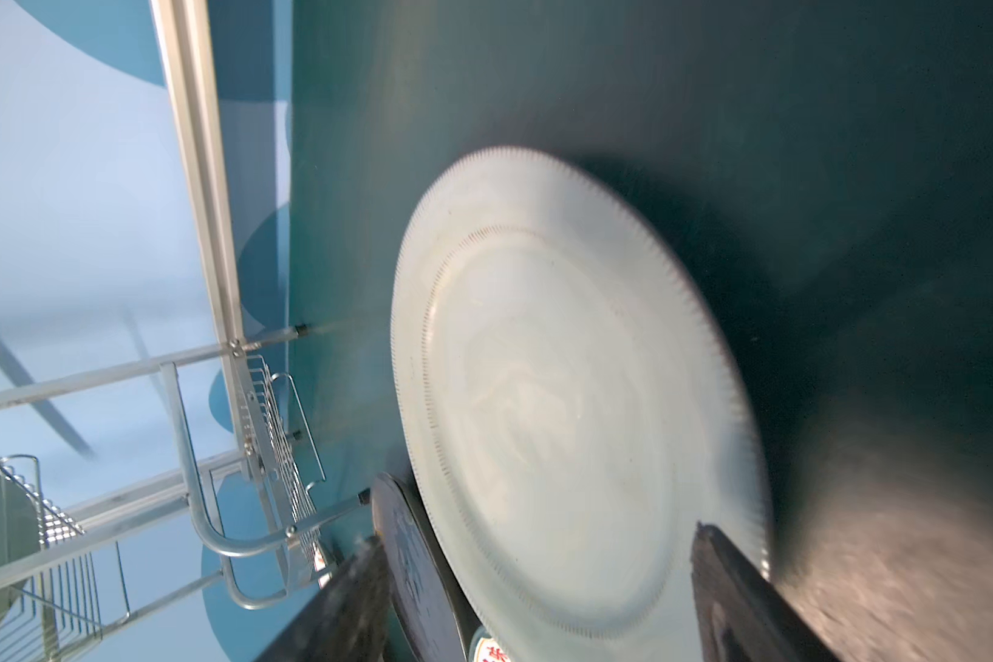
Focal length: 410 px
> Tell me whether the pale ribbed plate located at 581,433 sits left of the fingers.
No
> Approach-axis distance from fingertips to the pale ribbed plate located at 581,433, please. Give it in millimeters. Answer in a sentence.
Only counting the approach direction, the pale ribbed plate located at 581,433 is forward of the fingertip plane by 61 mm.
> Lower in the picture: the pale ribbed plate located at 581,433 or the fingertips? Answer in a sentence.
The fingertips are lower in the picture.
